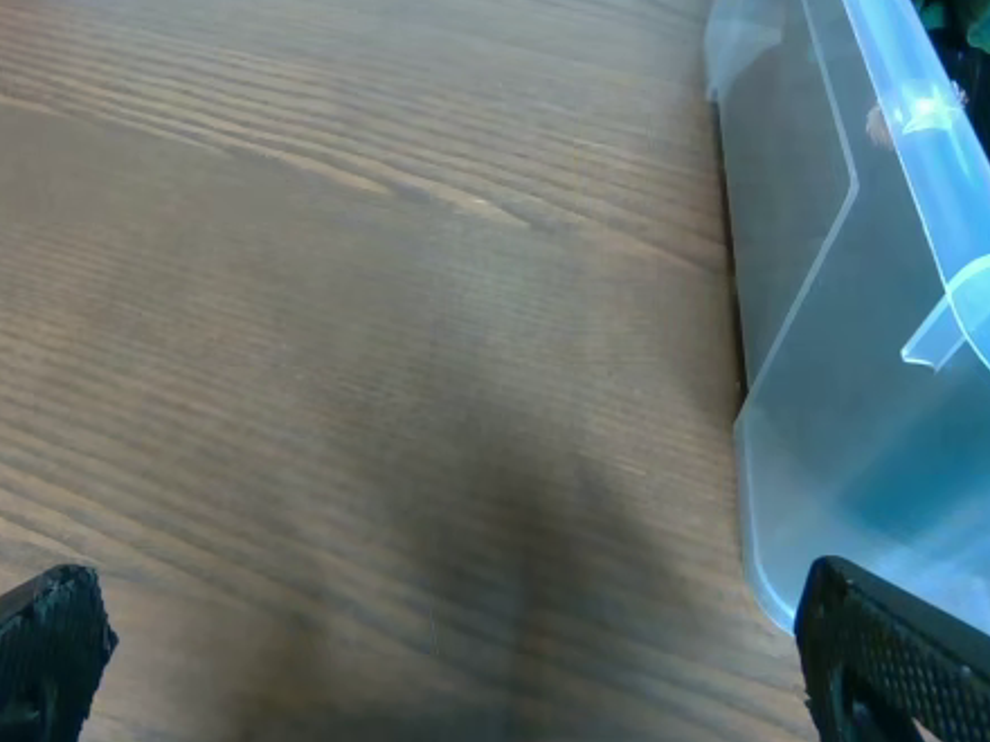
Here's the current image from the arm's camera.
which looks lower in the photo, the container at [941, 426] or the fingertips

The fingertips.

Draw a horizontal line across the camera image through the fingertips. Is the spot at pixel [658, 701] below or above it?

Below.

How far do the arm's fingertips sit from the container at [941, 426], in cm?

Roughly 11 cm.

